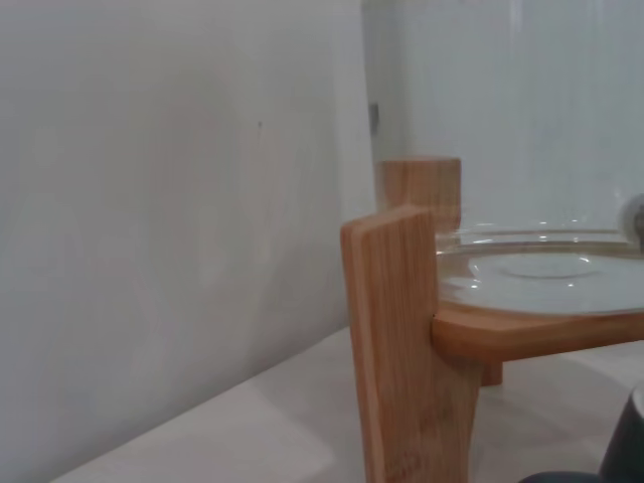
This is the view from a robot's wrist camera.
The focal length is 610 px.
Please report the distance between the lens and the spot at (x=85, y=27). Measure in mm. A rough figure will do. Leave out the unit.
311
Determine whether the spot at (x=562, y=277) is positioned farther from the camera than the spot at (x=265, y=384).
no
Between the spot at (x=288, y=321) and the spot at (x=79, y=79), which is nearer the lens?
spot at (x=79, y=79)
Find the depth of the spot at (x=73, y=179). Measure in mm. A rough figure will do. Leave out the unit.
322
